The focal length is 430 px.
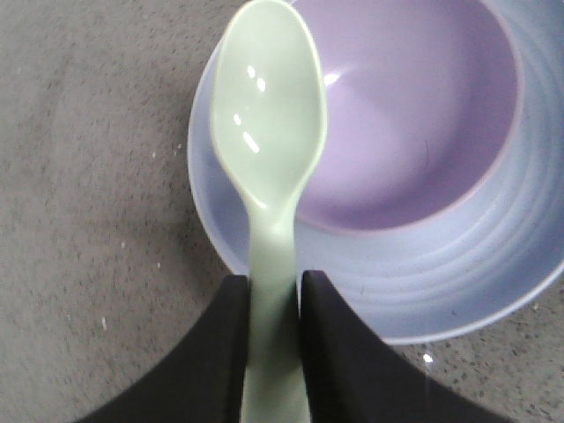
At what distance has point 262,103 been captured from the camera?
12.3cm

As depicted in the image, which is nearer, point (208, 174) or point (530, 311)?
point (530, 311)

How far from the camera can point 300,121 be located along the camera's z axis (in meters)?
0.12

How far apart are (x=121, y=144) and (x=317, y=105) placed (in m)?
0.24

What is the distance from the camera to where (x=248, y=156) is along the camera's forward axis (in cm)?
12.2

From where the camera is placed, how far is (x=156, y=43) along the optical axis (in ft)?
1.09

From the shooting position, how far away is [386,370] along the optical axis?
7.2cm

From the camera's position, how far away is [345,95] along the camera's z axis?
0.844 feet

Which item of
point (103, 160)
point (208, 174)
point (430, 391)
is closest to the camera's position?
point (430, 391)

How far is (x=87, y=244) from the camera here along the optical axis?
1.078 ft

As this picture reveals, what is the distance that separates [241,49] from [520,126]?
17.4 centimetres

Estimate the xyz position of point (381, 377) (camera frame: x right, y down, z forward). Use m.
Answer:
(0.018, 0.029, 0.070)

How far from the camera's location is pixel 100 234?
1.066ft

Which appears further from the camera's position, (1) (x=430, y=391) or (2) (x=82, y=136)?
(2) (x=82, y=136)

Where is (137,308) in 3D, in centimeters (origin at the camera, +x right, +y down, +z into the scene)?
(-9.3, 8.0, 30.5)

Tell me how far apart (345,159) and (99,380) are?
0.754ft

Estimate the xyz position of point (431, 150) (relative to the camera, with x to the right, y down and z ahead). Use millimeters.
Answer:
(87, -24, 236)

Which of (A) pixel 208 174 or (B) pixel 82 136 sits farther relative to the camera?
(B) pixel 82 136

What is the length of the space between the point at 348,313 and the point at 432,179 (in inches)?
5.86

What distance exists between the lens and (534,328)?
219mm

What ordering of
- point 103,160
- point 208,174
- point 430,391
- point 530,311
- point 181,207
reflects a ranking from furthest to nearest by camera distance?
point 103,160, point 181,207, point 208,174, point 530,311, point 430,391

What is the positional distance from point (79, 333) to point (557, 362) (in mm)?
300

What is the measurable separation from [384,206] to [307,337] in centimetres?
13.3
